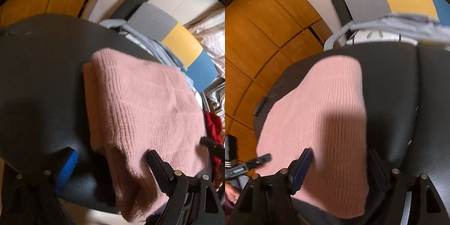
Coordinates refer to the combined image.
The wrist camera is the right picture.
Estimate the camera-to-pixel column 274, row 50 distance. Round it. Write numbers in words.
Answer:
seventy-six centimetres
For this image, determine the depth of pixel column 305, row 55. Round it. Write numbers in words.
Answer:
one hundred one centimetres
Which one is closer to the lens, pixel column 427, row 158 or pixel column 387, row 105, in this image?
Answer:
pixel column 427, row 158
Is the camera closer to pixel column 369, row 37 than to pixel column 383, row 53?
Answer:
no
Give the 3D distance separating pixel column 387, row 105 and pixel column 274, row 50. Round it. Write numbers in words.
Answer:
one hundred nine centimetres
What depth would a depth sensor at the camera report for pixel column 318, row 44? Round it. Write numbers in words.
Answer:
one hundred six centimetres
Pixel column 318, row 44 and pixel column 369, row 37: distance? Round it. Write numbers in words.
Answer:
seventy-five centimetres
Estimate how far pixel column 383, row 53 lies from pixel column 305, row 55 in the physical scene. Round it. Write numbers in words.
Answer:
one hundred one centimetres
